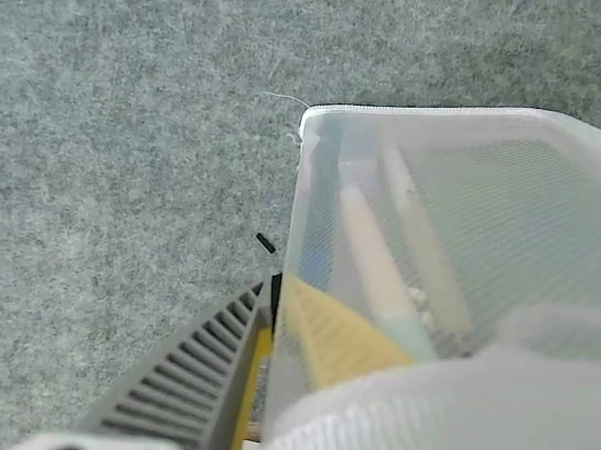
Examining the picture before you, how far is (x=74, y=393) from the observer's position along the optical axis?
0.266 metres

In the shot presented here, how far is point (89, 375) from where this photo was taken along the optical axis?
265 mm

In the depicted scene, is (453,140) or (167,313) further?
(167,313)

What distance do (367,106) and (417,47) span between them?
0.039 m

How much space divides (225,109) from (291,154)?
4.0cm

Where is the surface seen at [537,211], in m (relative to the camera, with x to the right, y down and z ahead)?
(0.089, -0.005, 0.186)

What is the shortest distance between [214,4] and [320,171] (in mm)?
101

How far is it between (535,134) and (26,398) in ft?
0.938

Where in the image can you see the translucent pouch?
(491, 230)

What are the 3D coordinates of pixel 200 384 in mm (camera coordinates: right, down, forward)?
(-15, 24, 76)

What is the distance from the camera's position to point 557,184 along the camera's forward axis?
0.193 m

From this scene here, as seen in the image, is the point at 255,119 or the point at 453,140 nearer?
the point at 453,140

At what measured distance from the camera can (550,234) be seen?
0.179 metres

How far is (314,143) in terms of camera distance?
0.789ft

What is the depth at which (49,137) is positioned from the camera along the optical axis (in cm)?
24.8

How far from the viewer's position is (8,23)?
23.9 cm

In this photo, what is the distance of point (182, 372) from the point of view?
0.079m
